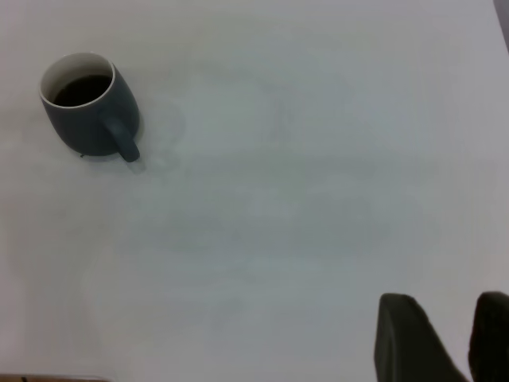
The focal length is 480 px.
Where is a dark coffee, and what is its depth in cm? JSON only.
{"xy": [89, 87], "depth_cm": 54.9}
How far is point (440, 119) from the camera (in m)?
0.592
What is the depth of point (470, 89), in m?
0.615
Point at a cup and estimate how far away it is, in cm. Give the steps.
Location: (98, 130)
Edge pixels: (65, 56), (113, 152)
Span in pixels = √((113 − 65)² + (152 − 56)²) = 107 px
Real span ≈ 11.5 cm
Distance = focal length × real span / span in pixels = 480 × 11.5 / 107 = 51.6 cm
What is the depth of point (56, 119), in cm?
51.6
